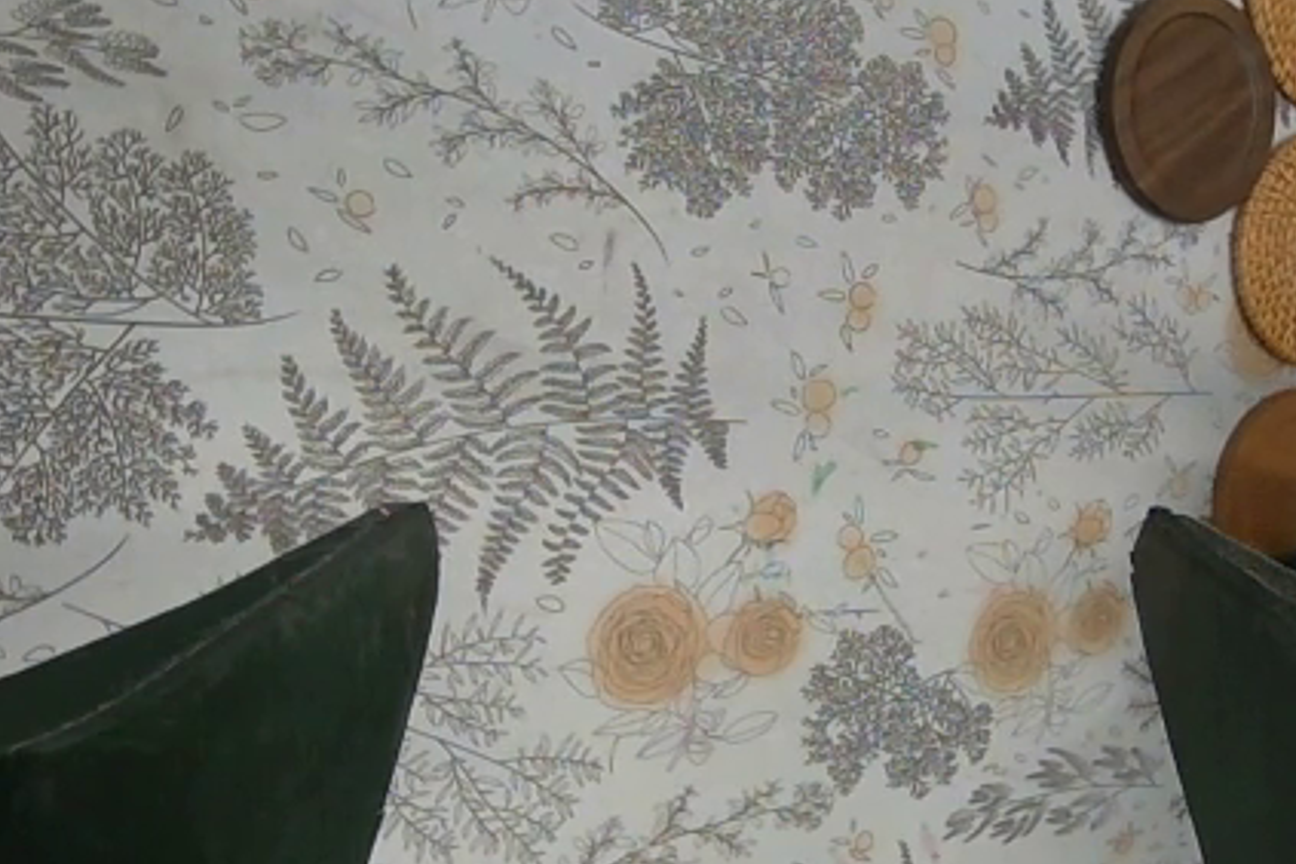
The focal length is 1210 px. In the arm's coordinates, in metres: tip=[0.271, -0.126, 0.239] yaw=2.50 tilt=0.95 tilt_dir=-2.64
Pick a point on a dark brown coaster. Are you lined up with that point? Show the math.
Dark brown coaster: at (1294, 473)
Where the gripper would land if lowered straight down: (402, 420)
Gap right in the picture ~ 0.365 m
Gap up in the picture ~ -0.032 m
Picture right, in the arm's axes = (cos(yaw), sin(yaw)) = (cos(2.50), sin(2.50)) = (-0.801, 0.598)
Picture up, in the arm's axes = (-sin(yaw), cos(yaw)) = (-0.598, -0.801)
Move = gap right * picture right + gap up * picture up = 0.365 * (-0.801, 0.598) + (-0.032) * (-0.598, -0.801) = (-0.273, 0.244) m
Target = tip + move = (0.271, -0.126) + (-0.273, 0.244) = (-0.002, 0.118) m
Distance to move = sqrt((-0.273)**2 + 0.244**2) = 0.366 m
Lined up (within 0.02 m)? 0.366 >= 0.02, so no
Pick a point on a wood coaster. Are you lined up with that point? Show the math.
Wood coaster: at (1193, 96)
Where the gripper would land if lowered straight down: (402, 420)
Gap right in the picture ~ 0.292 m
Gap up in the picture ~ 0.118 m
Picture right, in the arm's axes = (cos(yaw), sin(yaw)) = (cos(2.50), sin(2.50)) = (-0.801, 0.598)
Picture up, in the arm's axes = (-sin(yaw), cos(yaw)) = (-0.598, -0.801)
Move = gap right * picture right + gap up * picture up = 0.292 * (-0.801, 0.598) + 0.118 * (-0.598, -0.801) = (-0.304, 0.080) m
Target = tip + move = (0.271, -0.126) + (-0.304, 0.080) = (-0.033, -0.046) m
Distance to move = sqrt((-0.304)**2 + 0.080**2) = 0.314 m
Lined up (within 0.02 m)? 0.314 >= 0.02, so no
